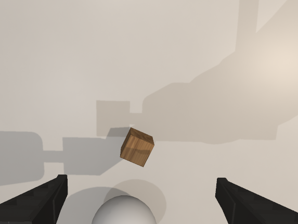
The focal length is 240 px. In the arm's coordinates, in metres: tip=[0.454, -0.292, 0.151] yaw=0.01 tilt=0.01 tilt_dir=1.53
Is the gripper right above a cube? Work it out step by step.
Cube: pixel (136, 147)
Going straight down, the gripper lands at: (139, 152)
Offset right in the image ≈ -0.003 m
Offset up in the image ≈ 0.005 m
Image right, in the arm's axes = (cos(yaw), sin(yaw)) = (cos(0.01), sin(0.01)) = (1.000, 0.010)
Image up, in the arm's axes = (-sin(yaw), cos(yaw)) = (-0.010, 1.000)
Move = offset right · image right + offset up · image up = -0.003 · (1.000, 0.010) + 0.005 · (-0.010, 1.000) = (-0.003, 0.005) m
Target = tip + move = (0.454, -0.292) + (-0.003, 0.005) = (0.451, -0.287) m
Length of the move = √((-0.003)² + 0.005²) = 0.006 m
Lined up (within 0.02 m)? 0.006 < 0.02, so yes
